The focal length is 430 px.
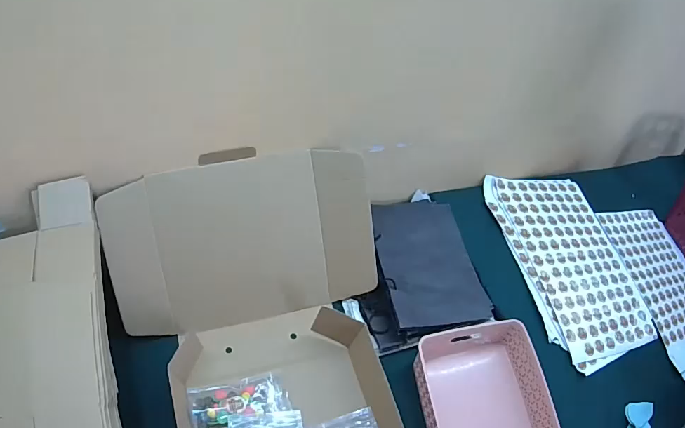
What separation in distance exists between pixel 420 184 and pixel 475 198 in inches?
6.08

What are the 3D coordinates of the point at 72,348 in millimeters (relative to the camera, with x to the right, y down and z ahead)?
(-346, 171, 456)

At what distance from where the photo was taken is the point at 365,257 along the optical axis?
2.649 ft

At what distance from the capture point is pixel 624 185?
3.939 feet

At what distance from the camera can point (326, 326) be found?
74.9 cm

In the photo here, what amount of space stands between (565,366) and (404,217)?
46.6cm

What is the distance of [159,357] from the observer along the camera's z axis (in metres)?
0.698

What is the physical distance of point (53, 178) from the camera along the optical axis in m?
0.606

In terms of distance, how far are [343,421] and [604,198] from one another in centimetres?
102.3

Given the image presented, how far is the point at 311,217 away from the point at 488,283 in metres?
0.398

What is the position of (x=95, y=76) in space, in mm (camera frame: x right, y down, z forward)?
(-419, -250, 633)

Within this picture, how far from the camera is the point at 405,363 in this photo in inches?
29.71

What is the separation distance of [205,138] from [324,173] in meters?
0.225

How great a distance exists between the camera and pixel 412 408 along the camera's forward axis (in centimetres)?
70.5

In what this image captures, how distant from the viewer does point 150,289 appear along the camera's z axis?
690 mm

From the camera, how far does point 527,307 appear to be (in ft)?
2.740

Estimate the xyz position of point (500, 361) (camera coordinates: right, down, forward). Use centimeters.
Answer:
(31.8, 28.1, 77.4)
